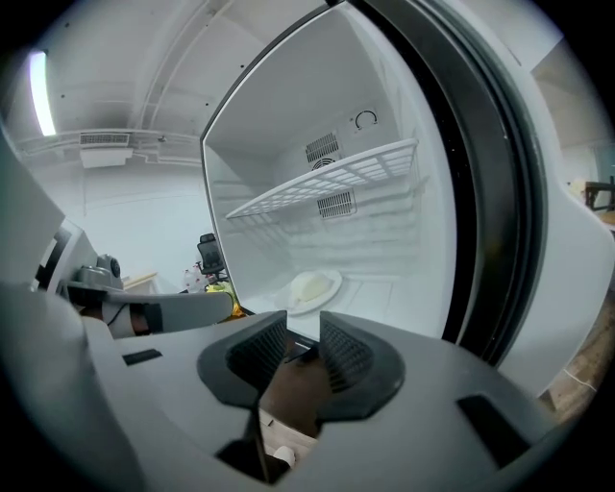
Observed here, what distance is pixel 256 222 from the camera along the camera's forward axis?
0.372 metres

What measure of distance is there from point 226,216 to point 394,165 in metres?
0.327

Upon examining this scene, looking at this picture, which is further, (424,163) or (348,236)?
(348,236)

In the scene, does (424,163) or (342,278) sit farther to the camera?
(342,278)

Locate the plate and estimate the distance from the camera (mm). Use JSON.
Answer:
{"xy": [333, 289], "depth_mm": 287}

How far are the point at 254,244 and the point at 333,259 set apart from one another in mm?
213

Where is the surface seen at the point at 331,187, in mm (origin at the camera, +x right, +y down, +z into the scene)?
(42, -95, 241)

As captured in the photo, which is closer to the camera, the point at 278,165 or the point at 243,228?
the point at 243,228

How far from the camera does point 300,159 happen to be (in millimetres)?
363

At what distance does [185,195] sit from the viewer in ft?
9.196

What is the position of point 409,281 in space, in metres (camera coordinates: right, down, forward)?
(0.201, 0.075, 0.245)

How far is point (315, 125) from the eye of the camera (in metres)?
0.298

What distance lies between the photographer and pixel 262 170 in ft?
1.284

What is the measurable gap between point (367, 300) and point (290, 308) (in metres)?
0.145

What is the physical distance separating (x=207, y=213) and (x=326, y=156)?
3904 millimetres

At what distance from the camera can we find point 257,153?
0.358m

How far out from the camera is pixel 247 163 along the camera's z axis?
35.1 centimetres

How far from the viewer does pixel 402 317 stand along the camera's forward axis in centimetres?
17.3
